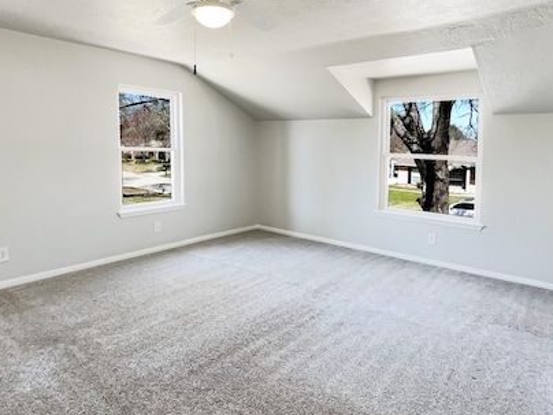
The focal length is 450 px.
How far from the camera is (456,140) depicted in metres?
5.26

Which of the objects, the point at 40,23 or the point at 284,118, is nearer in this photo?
the point at 40,23

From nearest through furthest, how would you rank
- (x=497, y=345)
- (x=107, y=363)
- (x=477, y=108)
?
(x=107, y=363) → (x=497, y=345) → (x=477, y=108)

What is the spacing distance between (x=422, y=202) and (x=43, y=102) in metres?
4.29

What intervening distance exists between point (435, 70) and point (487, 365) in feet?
10.5

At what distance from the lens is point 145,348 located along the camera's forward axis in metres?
2.90

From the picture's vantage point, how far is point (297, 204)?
6.54 meters

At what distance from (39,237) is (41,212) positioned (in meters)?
0.25

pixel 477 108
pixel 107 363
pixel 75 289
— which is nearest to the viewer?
pixel 107 363

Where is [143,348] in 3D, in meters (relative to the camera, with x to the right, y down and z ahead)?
(-0.90, 0.95, 2.90)

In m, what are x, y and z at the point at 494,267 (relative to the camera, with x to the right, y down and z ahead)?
(2.20, 0.63, 4.90)

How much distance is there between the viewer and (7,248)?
13.1 feet

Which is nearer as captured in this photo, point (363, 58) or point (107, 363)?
point (107, 363)

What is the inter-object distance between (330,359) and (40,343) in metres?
1.97

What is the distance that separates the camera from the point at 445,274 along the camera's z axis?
4.93 m

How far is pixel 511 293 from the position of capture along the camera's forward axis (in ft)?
14.4

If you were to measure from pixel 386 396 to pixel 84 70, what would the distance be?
161 inches

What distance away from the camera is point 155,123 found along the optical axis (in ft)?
18.1

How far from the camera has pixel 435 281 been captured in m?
4.68

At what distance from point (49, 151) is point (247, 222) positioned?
3.29 metres

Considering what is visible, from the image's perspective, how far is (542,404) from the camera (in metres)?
2.54

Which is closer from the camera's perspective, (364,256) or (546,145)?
(546,145)

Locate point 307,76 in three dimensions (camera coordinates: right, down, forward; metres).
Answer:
(0.31, -1.42, 5.11)
